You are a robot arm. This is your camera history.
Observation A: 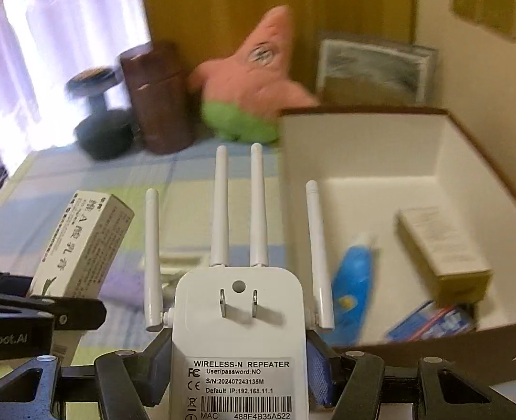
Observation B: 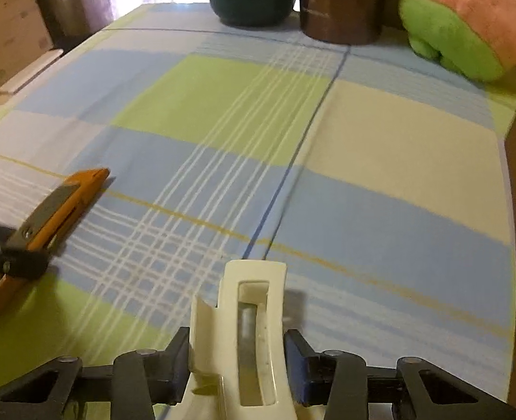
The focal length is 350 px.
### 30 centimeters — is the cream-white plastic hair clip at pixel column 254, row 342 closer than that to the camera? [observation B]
Yes.

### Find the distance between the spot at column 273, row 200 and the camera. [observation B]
Approximately 24.3 centimeters.

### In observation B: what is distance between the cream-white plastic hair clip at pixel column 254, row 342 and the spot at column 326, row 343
Approximately 5.8 centimeters.

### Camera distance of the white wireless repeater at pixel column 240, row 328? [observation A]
Approximately 12.4 centimeters.

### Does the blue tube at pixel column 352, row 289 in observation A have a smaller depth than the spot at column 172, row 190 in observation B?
No.

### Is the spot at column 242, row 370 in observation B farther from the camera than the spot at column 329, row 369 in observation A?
Yes.

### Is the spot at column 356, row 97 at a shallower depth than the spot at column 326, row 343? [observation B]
No.

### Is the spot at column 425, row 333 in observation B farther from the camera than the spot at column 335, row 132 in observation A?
No.

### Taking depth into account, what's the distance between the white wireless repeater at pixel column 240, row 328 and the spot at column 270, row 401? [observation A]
Approximately 2.9 centimeters.

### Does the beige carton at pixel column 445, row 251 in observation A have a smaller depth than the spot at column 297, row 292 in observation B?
No.

